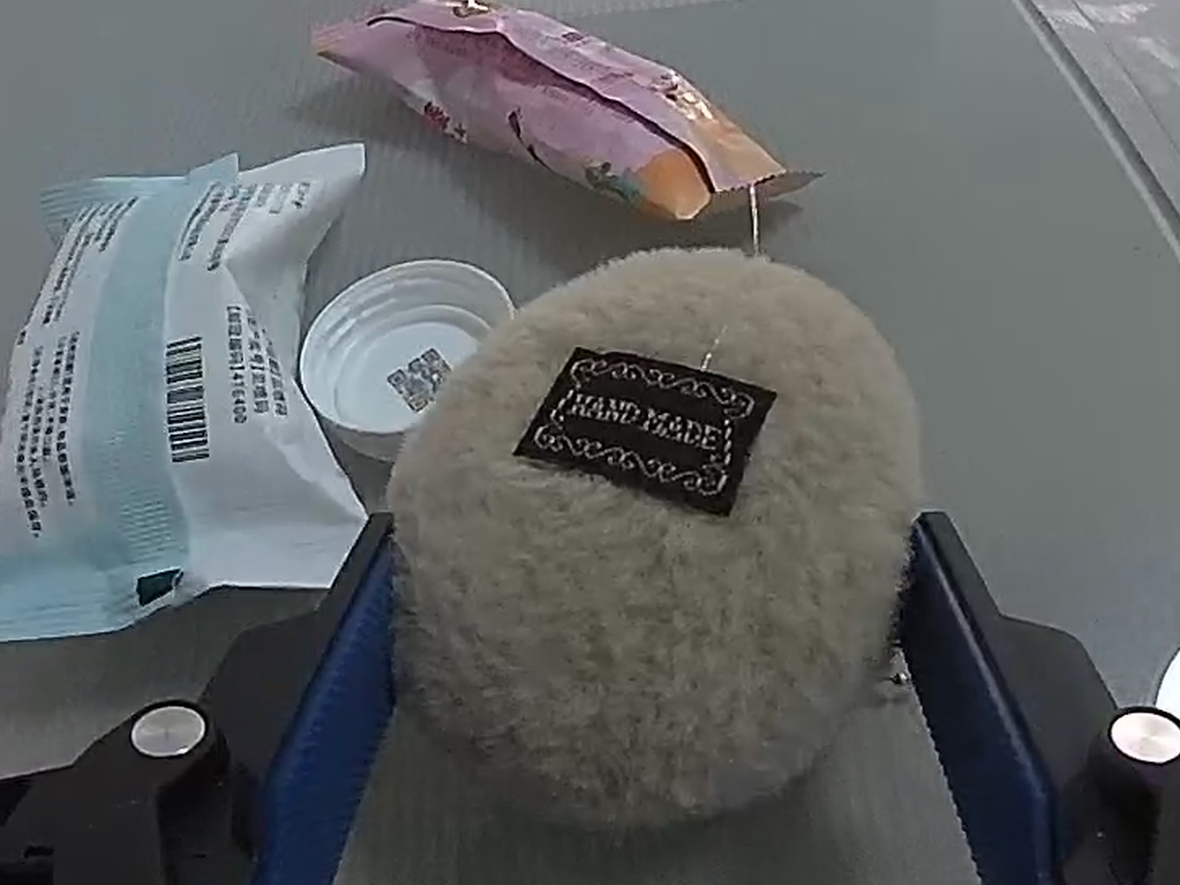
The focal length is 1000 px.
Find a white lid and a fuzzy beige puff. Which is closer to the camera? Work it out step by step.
White lid: at (375, 355), depth ≈ 17.9 cm
Fuzzy beige puff: at (636, 657), depth ≈ 9.3 cm
Compare the depths: 9.3 < 17.9
Closer: fuzzy beige puff
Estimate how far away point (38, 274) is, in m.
0.224
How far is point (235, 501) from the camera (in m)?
0.134
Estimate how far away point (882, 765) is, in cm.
12.7
